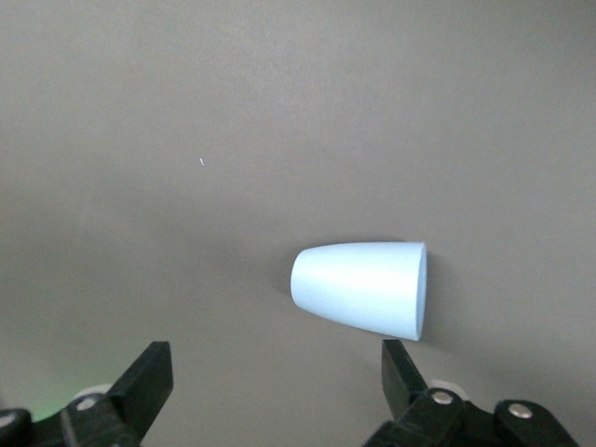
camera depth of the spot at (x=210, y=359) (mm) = 403
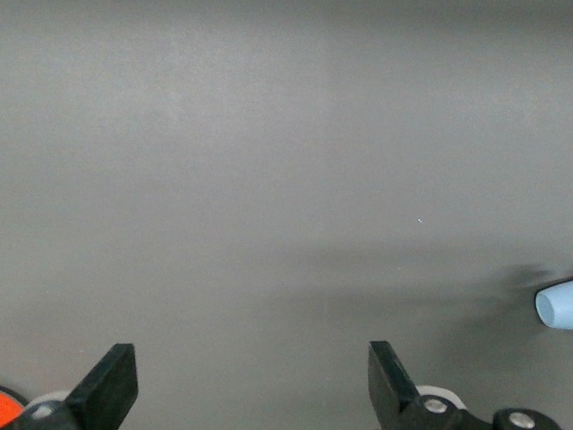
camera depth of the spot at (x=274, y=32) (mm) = 538
